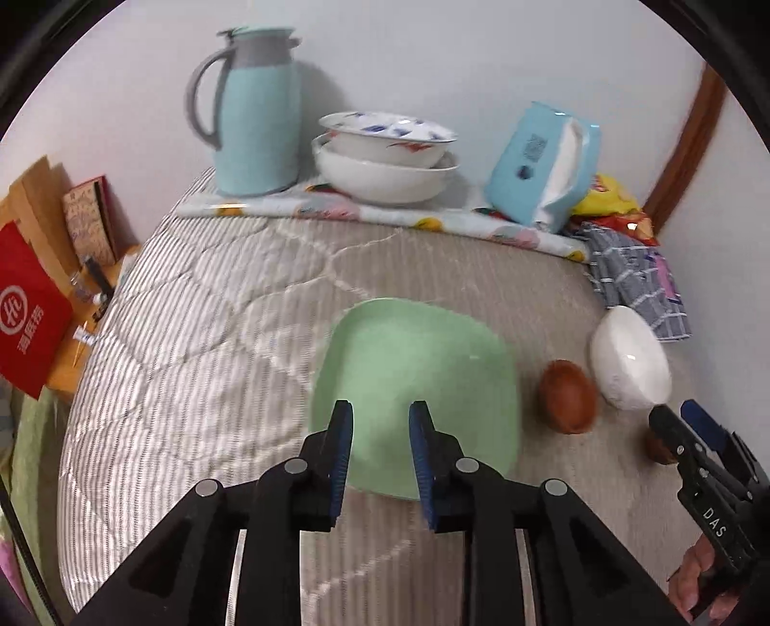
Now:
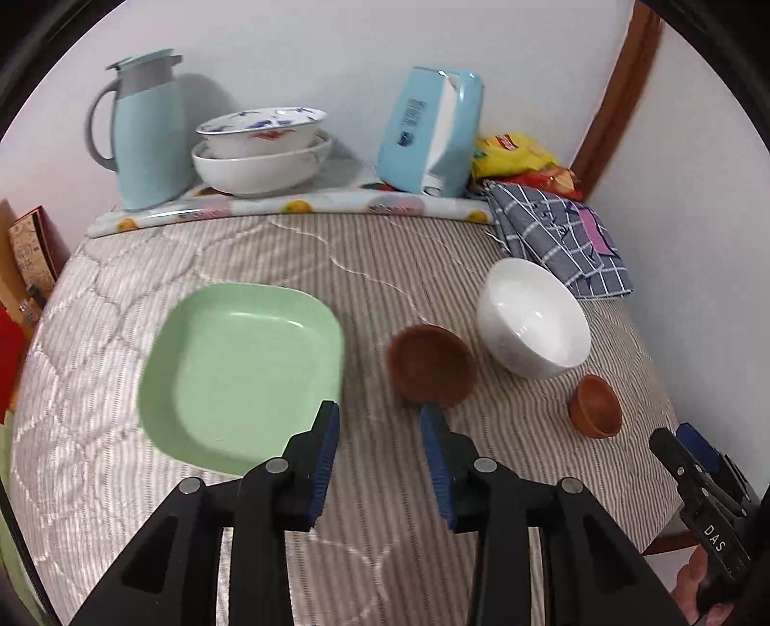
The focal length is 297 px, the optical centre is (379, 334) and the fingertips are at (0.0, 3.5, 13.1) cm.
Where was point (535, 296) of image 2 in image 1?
[635, 340]
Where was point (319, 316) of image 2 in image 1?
[491, 345]
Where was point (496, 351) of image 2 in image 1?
[607, 387]
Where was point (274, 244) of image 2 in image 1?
[413, 260]
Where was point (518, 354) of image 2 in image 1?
[629, 392]
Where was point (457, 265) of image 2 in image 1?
[566, 301]
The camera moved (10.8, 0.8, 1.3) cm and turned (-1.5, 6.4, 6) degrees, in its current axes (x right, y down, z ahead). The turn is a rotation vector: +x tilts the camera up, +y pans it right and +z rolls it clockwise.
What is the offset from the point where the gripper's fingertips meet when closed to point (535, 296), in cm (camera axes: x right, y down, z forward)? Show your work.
Match in image 1: (635, 340)
Lens distortion: too large to triangulate
Estimated depth: about 28.1 cm
Right of the camera: about 16.4 cm
Down from the camera: about -4.1 cm
From the fingertips = (right, down, depth) - fingertips = (16.4, -4.1, 28.1) - (0.0, 3.5, 13.1) = (16.4, -7.6, 15.0) cm
Between the fingers? no
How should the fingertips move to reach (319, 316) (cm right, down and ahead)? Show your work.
Match in image 1: (491, 345)
Lens distortion: small
Without the rotation = (491, 345) rotated by (1.5, -6.4, -6) degrees = (455, 327)
Shift in x = 455 - 319 = 136 px
Pixels from centre = 455 - 379 = 76 px
Depth = (focal length * move right - pixels from centre * move ahead) / shift = (297 * 10.8 - 76 * 1.3) / 136 = (3207.6 - 98.8) / 136 = 3108.8 / 136 = 22.9 cm
Right of the camera = (x - centre x) * depth / focal length = (319 - 379) * 22.9 / 297 = -4.6 cm
Down from the camera = (y - centre y) * depth / focal length = (316 - 334) * 22.9 / 297 = -1.4 cm
From the fingertips = (right, down, depth) - fingertips = (-4.6, -1.4, 22.9) - (0.0, 3.5, 13.1) = (-4.6, -4.9, 9.8) cm
Between the fingers? no
